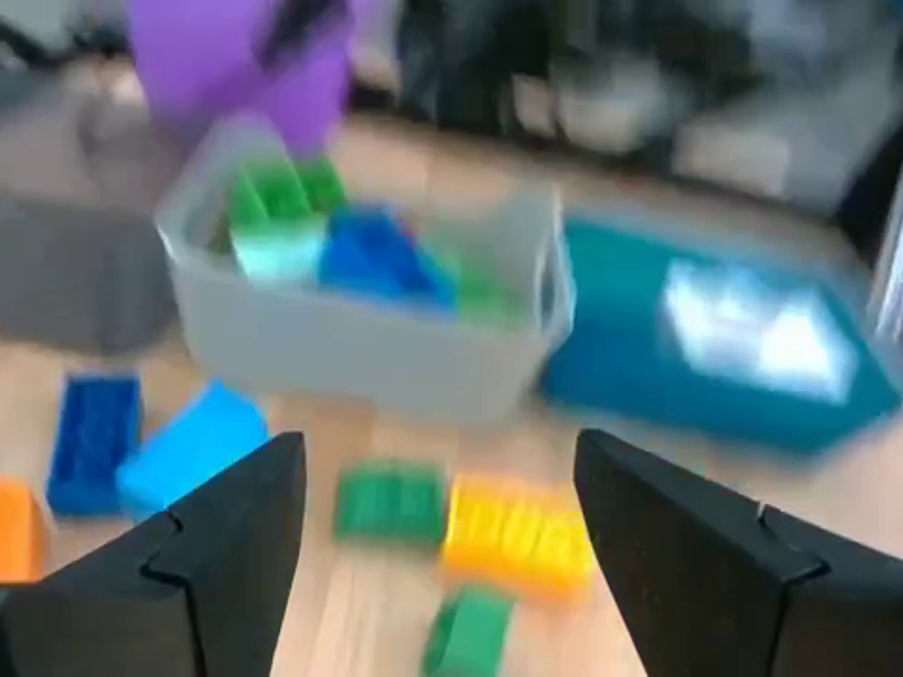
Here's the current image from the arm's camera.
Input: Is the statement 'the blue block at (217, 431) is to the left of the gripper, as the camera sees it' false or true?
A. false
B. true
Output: B.
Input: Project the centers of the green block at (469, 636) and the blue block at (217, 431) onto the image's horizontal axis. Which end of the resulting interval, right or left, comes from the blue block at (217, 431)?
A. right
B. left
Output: B.
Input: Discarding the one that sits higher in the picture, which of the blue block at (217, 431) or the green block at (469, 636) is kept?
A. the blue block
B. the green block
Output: B.
